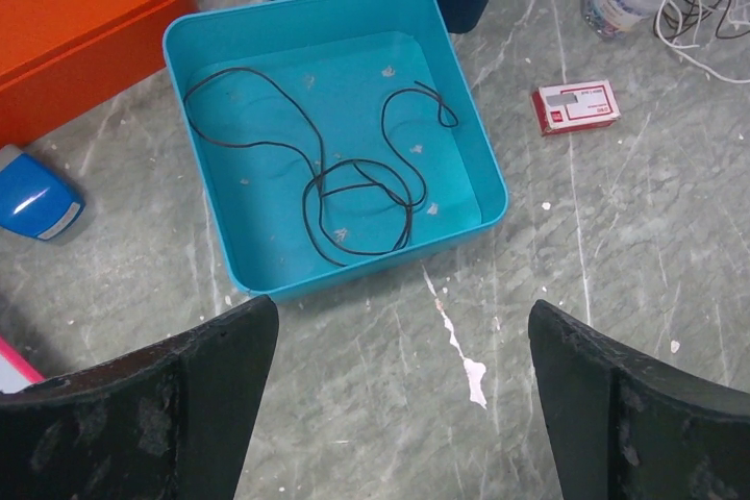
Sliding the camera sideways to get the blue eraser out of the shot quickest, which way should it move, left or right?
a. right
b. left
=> a. right
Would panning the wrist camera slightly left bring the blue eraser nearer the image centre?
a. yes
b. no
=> a. yes
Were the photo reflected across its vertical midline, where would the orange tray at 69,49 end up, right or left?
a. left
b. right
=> b. right
